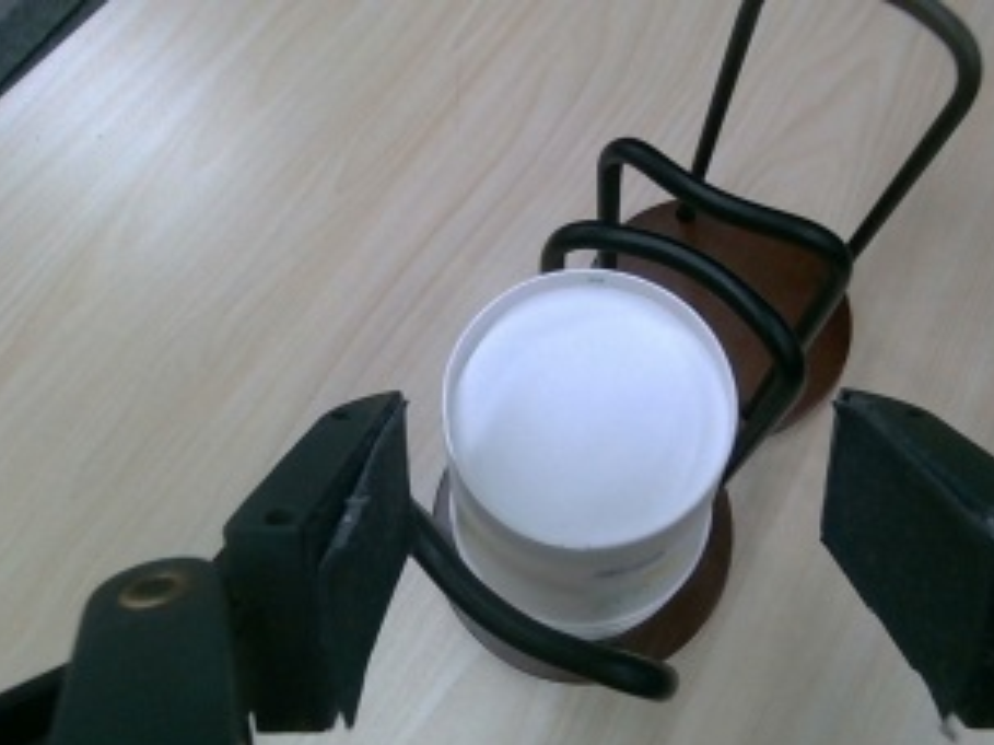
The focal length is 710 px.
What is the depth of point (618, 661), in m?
0.129
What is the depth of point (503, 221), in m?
0.314
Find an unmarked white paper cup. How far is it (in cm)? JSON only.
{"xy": [592, 415], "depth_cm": 14.1}
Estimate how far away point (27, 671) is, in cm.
25.1
